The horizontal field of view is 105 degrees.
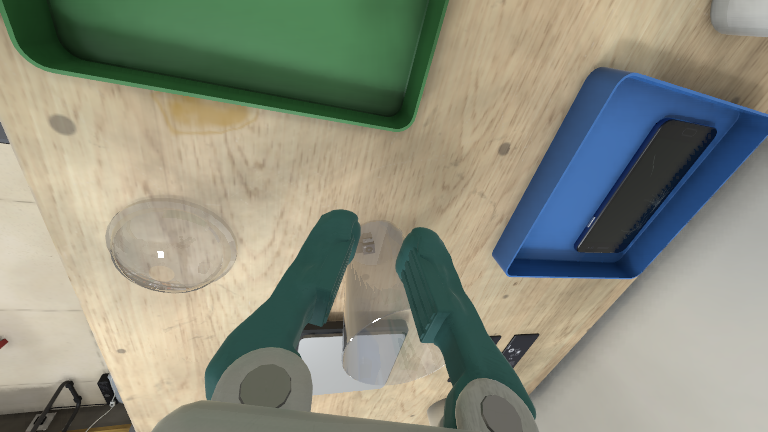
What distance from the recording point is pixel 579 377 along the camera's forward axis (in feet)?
1.68

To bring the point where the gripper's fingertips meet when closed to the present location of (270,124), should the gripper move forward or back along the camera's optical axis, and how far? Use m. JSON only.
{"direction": "forward", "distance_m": 0.084}

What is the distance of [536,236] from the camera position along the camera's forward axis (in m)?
0.33

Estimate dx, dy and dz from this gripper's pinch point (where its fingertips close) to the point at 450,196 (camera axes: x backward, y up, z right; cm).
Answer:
(-15.2, 2.9, 6.4)

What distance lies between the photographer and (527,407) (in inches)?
2.71

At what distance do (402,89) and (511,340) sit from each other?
15.99 inches

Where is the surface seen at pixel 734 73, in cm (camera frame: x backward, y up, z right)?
(-26.5, 12.7, 31.2)

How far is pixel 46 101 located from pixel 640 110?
43.4 cm

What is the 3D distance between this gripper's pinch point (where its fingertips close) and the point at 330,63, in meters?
0.13

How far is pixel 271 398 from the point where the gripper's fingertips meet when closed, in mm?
73

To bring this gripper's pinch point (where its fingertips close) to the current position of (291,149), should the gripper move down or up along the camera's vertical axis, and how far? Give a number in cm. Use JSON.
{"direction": "up", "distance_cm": 6.0}

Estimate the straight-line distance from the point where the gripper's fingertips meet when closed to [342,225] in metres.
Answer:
0.02

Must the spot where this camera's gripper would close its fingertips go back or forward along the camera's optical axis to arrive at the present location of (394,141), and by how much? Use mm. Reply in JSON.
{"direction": "forward", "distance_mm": 111}

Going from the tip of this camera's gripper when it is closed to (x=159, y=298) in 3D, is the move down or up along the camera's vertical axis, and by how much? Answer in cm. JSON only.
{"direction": "down", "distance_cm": 6.4}

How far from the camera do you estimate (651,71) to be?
0.25 m

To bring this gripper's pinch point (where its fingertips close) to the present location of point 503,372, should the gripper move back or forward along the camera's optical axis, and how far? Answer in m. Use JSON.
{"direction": "back", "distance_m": 0.046}

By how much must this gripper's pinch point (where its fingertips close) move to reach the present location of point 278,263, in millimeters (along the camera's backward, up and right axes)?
(-154, -33, -96)

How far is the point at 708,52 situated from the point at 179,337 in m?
0.55

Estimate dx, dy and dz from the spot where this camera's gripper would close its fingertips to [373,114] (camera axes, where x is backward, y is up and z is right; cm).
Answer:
(-9.3, 8.4, -0.5)

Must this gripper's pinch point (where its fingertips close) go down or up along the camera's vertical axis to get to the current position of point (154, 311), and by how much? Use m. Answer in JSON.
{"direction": "down", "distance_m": 0.078}
